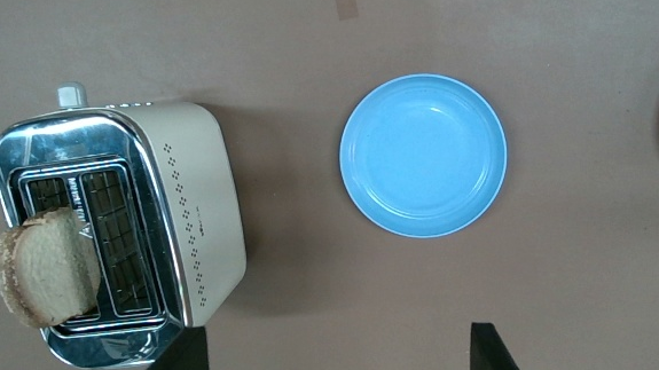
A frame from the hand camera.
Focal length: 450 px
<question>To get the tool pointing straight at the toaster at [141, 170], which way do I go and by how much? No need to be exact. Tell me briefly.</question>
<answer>Approximately 19cm left and 4cm up.</answer>
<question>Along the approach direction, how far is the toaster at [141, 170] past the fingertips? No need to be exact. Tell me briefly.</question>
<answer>Close to 23cm.</answer>
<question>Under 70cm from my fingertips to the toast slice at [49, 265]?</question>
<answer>yes</answer>
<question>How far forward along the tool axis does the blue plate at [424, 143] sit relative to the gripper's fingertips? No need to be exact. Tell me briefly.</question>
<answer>39cm along the approach axis.</answer>
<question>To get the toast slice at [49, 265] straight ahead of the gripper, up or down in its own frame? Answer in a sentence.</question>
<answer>The gripper should go down.</answer>
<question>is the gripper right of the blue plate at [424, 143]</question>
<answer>no</answer>
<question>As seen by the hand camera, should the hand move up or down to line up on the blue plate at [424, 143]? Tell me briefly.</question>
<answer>Up, toward the blue plate at [424, 143].</answer>
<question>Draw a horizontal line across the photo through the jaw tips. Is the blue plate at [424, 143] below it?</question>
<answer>No.</answer>
